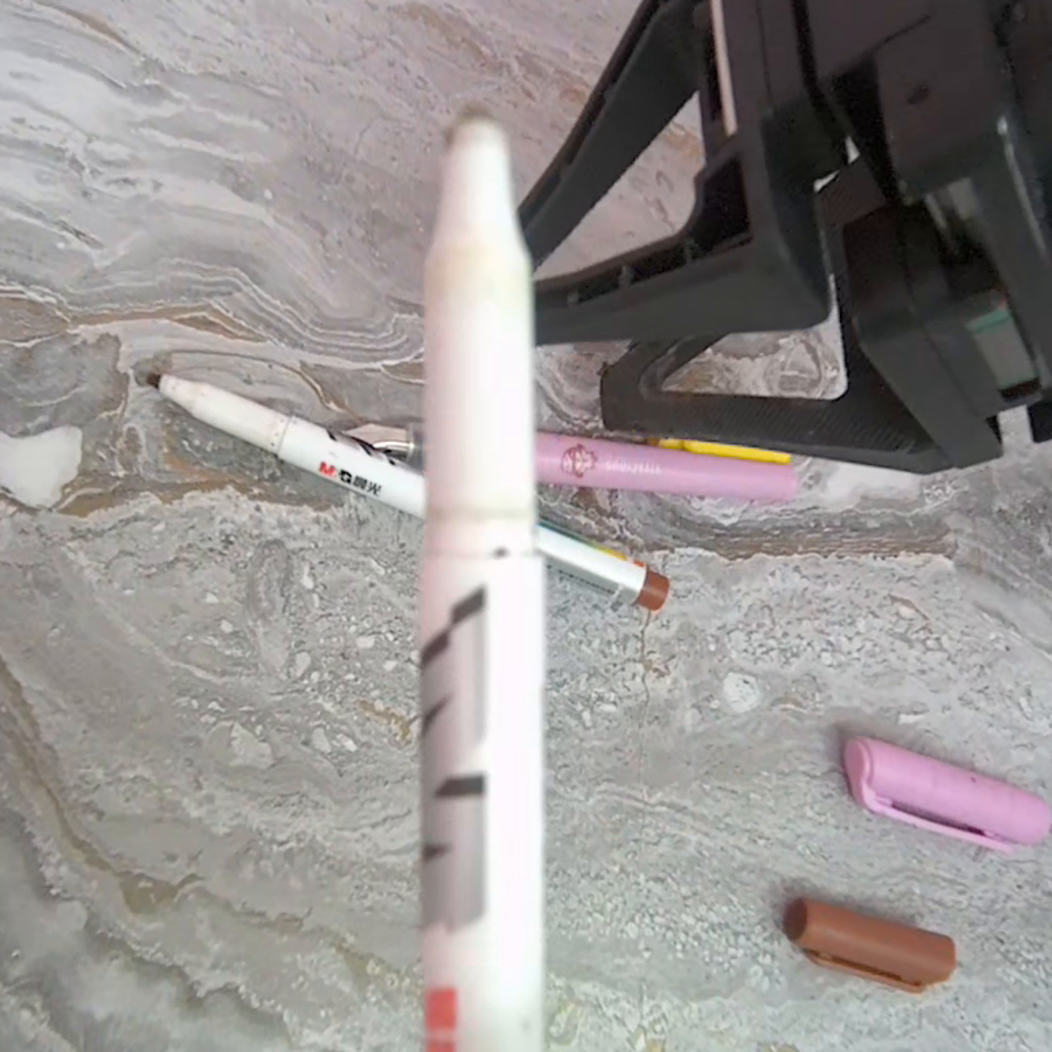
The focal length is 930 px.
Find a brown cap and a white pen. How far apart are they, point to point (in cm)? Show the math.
Brown cap: pixel (868, 944), depth ≈ 22.3 cm
White pen: pixel (478, 623), depth ≈ 7.0 cm
Difference across the image ≈ 11.6 cm
Depth difference = 22.3 - 7.0 = 15.3 cm
Total distance = √(difference across the image² + depth difference²) = √(11.6² + 15.3²) = 19.2 cm
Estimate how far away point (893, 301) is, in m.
0.145
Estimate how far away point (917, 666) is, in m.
0.261
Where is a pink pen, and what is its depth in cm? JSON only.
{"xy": [666, 472], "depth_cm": 24.3}
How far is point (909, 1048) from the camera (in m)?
0.230
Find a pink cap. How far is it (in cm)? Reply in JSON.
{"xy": [947, 796], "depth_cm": 24.0}
